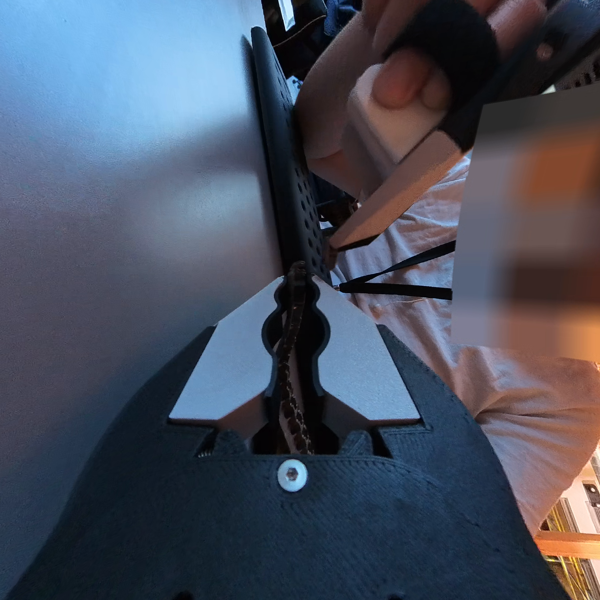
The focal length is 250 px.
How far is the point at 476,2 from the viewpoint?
0.322 feet

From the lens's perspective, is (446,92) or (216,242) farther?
(216,242)

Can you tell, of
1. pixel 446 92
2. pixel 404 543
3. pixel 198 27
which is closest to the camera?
pixel 404 543

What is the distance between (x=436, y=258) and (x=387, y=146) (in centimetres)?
30.2

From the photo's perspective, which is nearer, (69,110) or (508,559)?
(508,559)

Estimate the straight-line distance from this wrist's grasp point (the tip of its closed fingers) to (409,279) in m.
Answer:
0.27

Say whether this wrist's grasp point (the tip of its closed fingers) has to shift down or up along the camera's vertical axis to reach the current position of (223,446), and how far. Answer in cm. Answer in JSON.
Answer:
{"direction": "down", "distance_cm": 4.8}

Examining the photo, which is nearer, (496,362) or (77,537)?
(77,537)

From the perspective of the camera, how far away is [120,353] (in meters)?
0.08

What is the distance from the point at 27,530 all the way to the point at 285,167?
10.54 inches

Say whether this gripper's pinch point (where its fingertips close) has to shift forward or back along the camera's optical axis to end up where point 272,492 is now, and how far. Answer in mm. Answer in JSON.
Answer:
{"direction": "back", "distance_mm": 105}

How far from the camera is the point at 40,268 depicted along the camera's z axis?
7.0cm

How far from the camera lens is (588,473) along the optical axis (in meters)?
3.50

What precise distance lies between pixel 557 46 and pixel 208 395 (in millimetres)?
165

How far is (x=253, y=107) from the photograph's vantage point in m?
0.26

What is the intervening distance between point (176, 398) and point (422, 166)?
4.95 inches

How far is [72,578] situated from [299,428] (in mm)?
127

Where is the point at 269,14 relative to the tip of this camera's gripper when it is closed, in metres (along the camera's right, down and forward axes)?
(-0.091, -0.833, 0.595)

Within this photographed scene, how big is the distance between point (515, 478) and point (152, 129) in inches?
17.28

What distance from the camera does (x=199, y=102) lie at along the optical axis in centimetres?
16.8

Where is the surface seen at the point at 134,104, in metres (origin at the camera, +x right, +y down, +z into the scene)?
(-0.077, -0.090, 0.116)

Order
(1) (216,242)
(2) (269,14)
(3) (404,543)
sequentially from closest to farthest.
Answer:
(3) (404,543), (1) (216,242), (2) (269,14)

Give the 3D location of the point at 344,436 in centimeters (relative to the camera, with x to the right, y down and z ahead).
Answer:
(1.3, 3.9, 7.2)

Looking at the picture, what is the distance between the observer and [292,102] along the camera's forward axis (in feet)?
1.16

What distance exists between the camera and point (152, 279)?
0.334 ft

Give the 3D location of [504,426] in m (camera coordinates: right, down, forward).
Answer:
(0.244, 0.151, 0.299)

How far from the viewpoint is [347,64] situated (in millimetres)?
238
